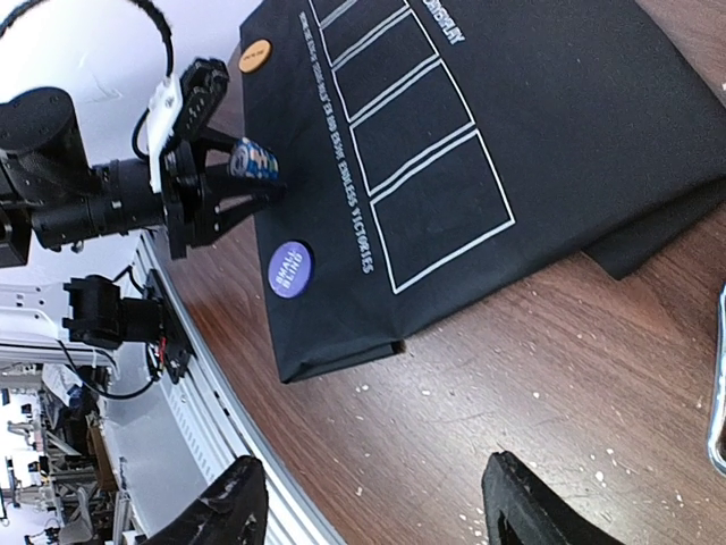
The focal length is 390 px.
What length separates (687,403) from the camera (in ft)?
0.458

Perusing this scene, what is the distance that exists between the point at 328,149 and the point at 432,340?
0.183 meters

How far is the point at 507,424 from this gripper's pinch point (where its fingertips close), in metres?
0.140

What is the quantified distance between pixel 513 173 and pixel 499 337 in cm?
9.4

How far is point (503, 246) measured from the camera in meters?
0.196

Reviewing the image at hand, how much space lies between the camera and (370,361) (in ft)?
0.876

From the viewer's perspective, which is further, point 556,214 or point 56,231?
point 56,231

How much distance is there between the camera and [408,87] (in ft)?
0.886

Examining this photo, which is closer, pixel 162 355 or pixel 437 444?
pixel 437 444

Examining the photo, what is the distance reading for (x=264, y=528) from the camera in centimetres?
9.0

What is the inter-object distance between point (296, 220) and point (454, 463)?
23.0cm

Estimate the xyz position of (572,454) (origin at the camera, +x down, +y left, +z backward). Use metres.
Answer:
(0.101, -0.112, -0.174)

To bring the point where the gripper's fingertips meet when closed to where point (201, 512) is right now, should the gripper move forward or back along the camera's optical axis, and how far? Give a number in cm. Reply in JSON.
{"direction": "back", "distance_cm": 2.9}

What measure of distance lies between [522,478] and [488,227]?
0.153m

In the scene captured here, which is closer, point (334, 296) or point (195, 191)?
point (195, 191)

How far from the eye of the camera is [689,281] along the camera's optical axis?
14.8 cm

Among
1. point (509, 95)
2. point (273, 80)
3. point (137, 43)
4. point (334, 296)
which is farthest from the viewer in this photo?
point (137, 43)

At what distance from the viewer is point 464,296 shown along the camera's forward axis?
212mm

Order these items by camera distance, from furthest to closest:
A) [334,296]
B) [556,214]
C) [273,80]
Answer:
[273,80]
[334,296]
[556,214]

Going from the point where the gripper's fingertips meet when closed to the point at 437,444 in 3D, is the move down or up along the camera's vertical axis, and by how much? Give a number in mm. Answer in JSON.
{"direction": "down", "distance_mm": 57}

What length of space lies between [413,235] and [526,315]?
0.286 feet

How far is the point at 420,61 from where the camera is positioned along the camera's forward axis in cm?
26.7

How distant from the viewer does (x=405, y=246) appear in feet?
0.818

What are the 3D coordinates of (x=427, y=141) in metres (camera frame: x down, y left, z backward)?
(-0.087, -0.040, -0.251)

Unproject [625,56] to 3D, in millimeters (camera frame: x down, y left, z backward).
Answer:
(-121, -147, -161)

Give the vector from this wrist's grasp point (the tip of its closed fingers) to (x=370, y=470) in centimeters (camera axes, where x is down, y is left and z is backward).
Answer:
(9.2, 0.0, -16.5)

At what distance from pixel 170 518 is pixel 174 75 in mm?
613
